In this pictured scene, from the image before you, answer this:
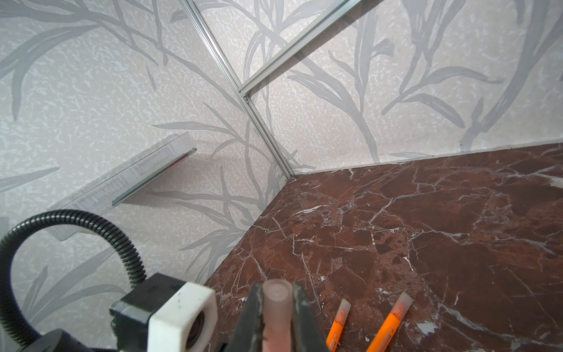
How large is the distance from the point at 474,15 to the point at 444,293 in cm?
44.0

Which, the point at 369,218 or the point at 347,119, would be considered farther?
the point at 347,119

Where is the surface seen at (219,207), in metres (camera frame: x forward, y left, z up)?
(0.730, 0.202, -0.102)

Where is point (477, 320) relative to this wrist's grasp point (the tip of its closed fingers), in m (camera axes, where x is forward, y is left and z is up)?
(0.144, -0.246, -0.110)

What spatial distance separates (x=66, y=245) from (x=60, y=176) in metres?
0.163

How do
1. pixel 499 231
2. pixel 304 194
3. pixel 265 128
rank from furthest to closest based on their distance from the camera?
pixel 265 128, pixel 304 194, pixel 499 231

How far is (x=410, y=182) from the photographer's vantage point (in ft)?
1.518

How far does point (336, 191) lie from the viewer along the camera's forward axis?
1.964 feet

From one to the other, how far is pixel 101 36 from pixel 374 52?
0.732 metres

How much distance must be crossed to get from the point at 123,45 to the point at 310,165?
0.715 meters

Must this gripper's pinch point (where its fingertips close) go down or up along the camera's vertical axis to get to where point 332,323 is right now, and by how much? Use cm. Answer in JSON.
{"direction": "down", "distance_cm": 17.3}

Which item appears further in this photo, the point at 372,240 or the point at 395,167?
the point at 395,167

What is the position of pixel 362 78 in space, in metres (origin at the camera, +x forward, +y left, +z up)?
(0.517, -0.231, 0.242)

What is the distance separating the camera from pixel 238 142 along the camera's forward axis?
797 mm

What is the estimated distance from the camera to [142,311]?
10.4 cm

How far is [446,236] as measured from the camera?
0.329 metres

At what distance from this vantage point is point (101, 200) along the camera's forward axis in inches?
18.76

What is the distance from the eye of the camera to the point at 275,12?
54.6cm

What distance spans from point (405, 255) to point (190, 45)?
851 mm

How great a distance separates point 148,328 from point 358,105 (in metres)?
0.614

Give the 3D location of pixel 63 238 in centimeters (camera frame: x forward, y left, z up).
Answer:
(40.7, 43.4, -11.8)

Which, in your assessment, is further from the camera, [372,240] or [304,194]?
[304,194]

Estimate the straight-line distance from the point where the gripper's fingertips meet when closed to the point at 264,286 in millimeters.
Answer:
9

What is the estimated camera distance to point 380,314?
298mm

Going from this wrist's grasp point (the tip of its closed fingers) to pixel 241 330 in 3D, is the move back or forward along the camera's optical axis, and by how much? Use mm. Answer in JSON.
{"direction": "back", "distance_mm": 30}

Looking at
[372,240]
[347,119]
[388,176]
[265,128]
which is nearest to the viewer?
[372,240]

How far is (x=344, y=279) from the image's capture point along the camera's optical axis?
0.370 metres
